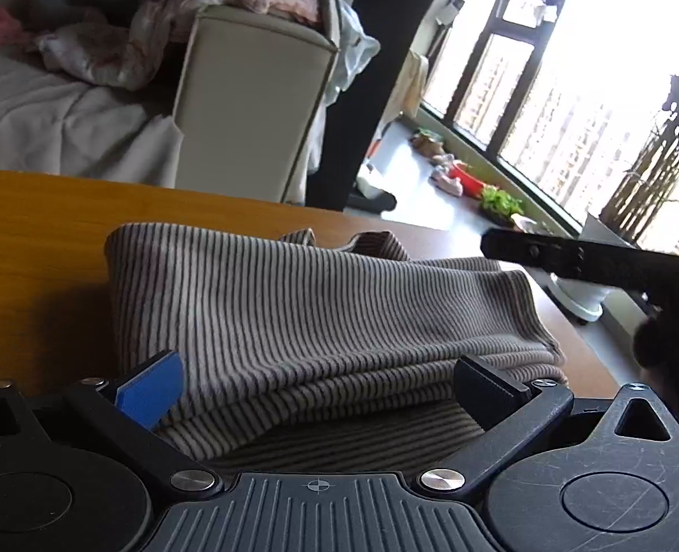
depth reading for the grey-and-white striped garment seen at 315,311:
16.9 cm
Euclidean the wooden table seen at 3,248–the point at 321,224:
25.5 cm
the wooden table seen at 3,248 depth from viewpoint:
20.2 cm
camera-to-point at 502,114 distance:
278.7 cm
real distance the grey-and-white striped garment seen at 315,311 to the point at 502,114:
311.6 cm
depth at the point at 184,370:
13.7 cm
